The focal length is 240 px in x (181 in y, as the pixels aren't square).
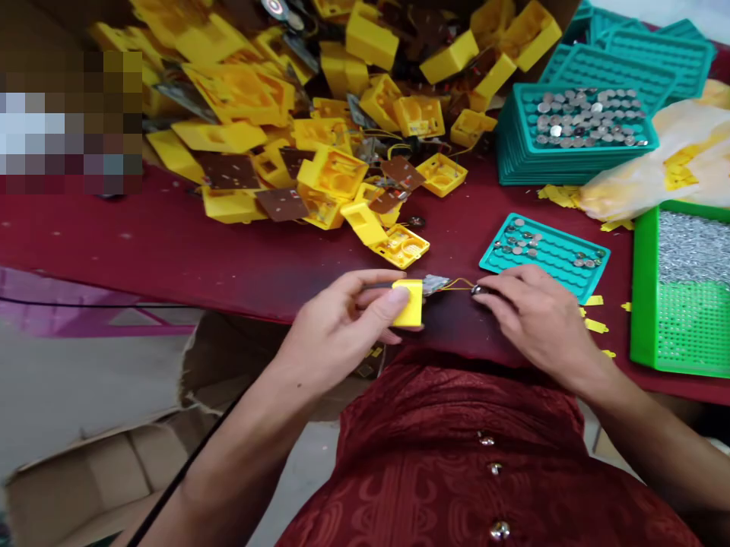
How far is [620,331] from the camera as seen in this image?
19.0 cm

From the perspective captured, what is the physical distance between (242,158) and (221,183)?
0.108ft

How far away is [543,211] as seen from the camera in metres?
0.240

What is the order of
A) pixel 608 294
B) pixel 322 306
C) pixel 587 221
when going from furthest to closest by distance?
pixel 587 221 → pixel 608 294 → pixel 322 306

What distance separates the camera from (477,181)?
262 millimetres

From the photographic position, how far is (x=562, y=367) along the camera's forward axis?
137mm

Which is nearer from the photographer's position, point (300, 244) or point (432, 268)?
point (432, 268)

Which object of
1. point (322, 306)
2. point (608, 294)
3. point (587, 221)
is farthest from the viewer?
point (587, 221)

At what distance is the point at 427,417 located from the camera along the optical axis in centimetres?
24.1

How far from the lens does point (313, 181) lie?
223mm

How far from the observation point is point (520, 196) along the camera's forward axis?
250 millimetres

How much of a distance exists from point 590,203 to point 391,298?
10.77 inches

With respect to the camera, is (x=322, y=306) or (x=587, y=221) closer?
(x=322, y=306)

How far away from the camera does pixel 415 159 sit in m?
0.269

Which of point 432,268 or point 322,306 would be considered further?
point 432,268

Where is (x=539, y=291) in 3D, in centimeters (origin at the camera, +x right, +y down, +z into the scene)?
(12.4, 1.8, 15.0)

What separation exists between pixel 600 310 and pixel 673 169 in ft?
0.880

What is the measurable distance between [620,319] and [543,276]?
151 mm

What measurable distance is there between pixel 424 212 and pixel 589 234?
0.199 m

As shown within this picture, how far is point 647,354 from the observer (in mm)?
159

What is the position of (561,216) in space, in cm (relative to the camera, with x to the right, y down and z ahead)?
(22.5, -9.1, 23.4)

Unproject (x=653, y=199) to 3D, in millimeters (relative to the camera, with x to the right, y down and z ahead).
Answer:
(281, -101, 167)

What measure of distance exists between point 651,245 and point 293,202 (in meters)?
0.366
